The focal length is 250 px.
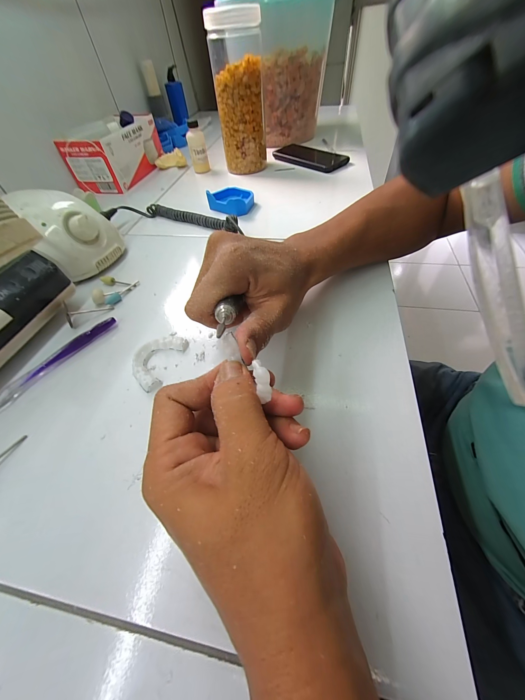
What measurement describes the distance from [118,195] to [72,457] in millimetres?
533

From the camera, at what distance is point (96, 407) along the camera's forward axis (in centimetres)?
22.0

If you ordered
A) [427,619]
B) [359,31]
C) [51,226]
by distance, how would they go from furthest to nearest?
[359,31] → [51,226] → [427,619]

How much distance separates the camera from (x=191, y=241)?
1.259ft

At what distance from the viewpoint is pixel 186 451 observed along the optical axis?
0.418 feet

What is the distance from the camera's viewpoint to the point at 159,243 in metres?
0.387

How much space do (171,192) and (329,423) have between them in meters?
0.532

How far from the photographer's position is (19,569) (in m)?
0.154

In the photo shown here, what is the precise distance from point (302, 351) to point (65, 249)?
0.311 metres

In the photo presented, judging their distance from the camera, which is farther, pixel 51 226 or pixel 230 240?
pixel 51 226

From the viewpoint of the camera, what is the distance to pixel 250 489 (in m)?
0.100

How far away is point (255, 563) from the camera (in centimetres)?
9.1

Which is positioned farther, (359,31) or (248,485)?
(359,31)

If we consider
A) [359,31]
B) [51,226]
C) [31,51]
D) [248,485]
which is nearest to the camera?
[248,485]

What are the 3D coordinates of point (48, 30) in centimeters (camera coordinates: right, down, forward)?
(-40.3, -60.0, 46.9)

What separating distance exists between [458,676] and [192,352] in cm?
26.2

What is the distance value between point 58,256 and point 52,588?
1.060ft

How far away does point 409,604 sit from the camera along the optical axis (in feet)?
0.452

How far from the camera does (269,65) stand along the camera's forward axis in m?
0.521

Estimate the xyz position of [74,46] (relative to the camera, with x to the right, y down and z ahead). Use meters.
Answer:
(-0.383, -0.618, 0.509)

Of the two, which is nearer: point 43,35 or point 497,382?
point 497,382

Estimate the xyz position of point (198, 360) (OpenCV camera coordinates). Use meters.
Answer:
(-0.063, 0.010, 0.243)

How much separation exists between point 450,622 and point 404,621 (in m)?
0.023
